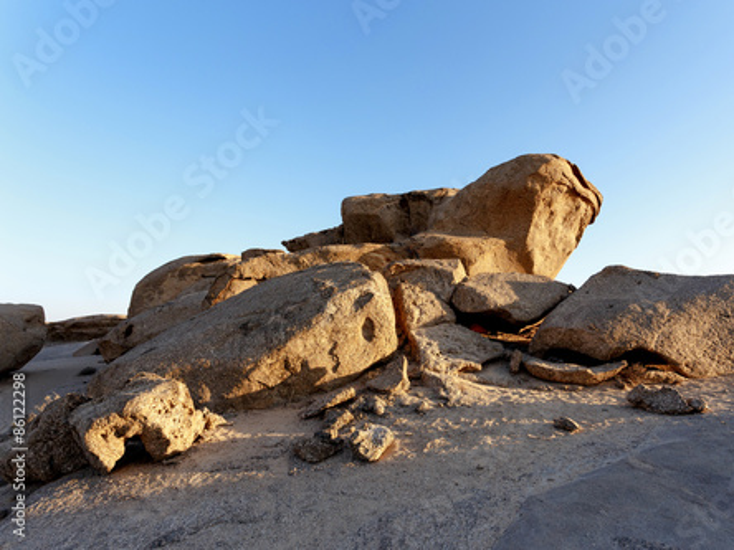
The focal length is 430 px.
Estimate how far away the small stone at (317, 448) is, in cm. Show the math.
Endpoints: (293, 443), (337, 453)
Actual span ≈ 32.7 cm
Span in pixels = √((337 − 293)² + (453 − 443)²) = 45 px
Distance from the camera = focal length × actual span / span in pixels = 430 × 32.7 / 45 = 312.5 cm
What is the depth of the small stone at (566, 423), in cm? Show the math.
Endpoints: (553, 421), (582, 428)
Actual span ≈ 23.7 cm
Span in pixels = √((582 − 553)² + (428 − 421)²) = 30 px
Distance from the camera = focal length × actual span / span in pixels = 430 × 23.7 / 30 = 339.7 cm
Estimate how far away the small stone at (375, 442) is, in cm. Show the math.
Endpoints: (348, 441), (395, 441)
Actual span ≈ 33.2 cm
Span in pixels = 395 − 348 = 47 px
Distance from the camera = focal length × actual span / span in pixels = 430 × 33.2 / 47 = 303.7 cm
